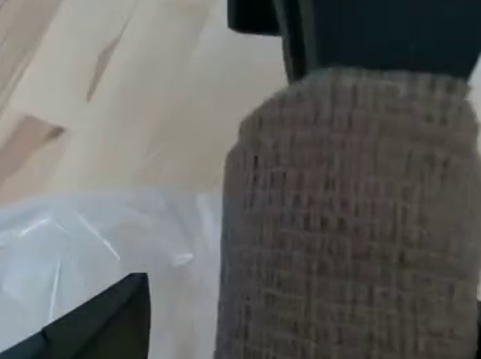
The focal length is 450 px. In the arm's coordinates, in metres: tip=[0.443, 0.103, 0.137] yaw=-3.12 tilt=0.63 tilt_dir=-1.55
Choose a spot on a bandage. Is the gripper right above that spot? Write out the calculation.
Bandage: at (352, 278)
Going straight down, the gripper lands at: (273, 296)
Error right in the image ≈ 0.005 m
Error up in the image ≈ -0.003 m
Image right, in the arm's axes = (cos(yaw), sin(yaw)) = (cos(-3.12), sin(-3.12)) = (-1.000, -0.022)
Image up, in the arm's axes = (-sin(yaw), cos(yaw)) = (0.022, -1.000)
Move = error right × image right + error up × image up = 0.005 × (-1.000, -0.022) + (-0.003) × (0.022, -1.000) = (-0.005, 0.003) m
New position = tip + move = (0.443, 0.103) + (-0.005, 0.003) = (0.438, 0.106) m
Length of the move = √((-0.005)² + 0.003²) = 0.006 m
Lined up (within 0.02 m)? 0.006 < 0.02, so yes
